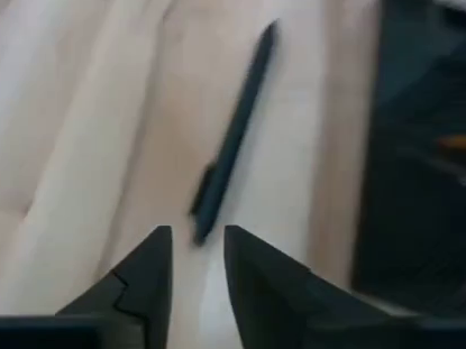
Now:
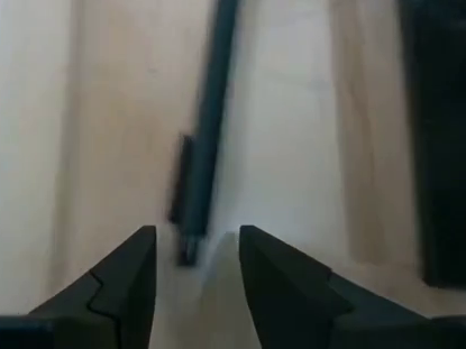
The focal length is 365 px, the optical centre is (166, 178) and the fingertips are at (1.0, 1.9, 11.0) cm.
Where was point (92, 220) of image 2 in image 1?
[140, 212]
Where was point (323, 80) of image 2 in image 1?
[308, 146]
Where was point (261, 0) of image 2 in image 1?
[276, 84]
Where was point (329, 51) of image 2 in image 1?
[315, 128]
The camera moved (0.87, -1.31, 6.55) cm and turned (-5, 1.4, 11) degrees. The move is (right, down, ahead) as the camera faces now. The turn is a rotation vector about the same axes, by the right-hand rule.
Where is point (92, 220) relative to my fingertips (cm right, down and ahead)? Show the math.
Match in image 1: (140, 212)
Lens distortion: small
Without the rotation = (140, 212) rotated by (5, -1.4, -11) degrees = (135, 185)
Disparity in x = 135 - 92 = 43 px
Pixels from centre = 135 - 166 = -31 px
Depth = (focal length * move right - pixels from centre * move ahead) / disparity = (365 * 0.87 - (-31) * 6.55) / 43 = (317.55 - (-203.05)) / 43 = 520.6 / 43 = 12.1 cm
Right of the camera = (x - centre x) * depth / focal length = (92 - 166) * 12.1 / 365 = -2.5 cm
Down from the camera = (y - centre y) * depth / focal length = (220 - 178) * 12.1 / 365 = 1.4 cm
From the fingertips = (right, down, depth) - fingertips = (-2.5, 1.4, 12.1) - (1.0, 1.9, 11.0) = (-3.5, -0.5, 1.1) cm
If I closed now, would that point be between the fingertips? maybe
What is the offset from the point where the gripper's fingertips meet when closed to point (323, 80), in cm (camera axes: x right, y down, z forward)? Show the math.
Match in image 1: (308, 146)
Lens distortion: small
Without the rotation = (308, 146) rotated by (5, -1.4, -11) degrees = (288, 88)
Disparity in x = 288 - 323 = -35 px
Pixels from centre = 288 - 166 = 122 px
Depth = (focal length * move right - pixels from centre * move ahead) / disparity = (365 * 0.87 - 122 * 6.55) / (-35) = (317.55 - 799.1) / (-35) = -481.55 / (-35) = 13.8 cm
Right of the camera = (x - centre x) * depth / focal length = (323 - 166) * 13.8 / 365 = 5.9 cm
Down from the camera = (y - centre y) * depth / focal length = (80 - 178) * 13.8 / 365 = -3.7 cm
From the fingertips = (right, down, depth) - fingertips = (5.9, -3.7, 13.8) - (1.0, 1.9, 11.0) = (4.9, -5.6, 2.8) cm
If I closed now, would that point be between the fingertips? no
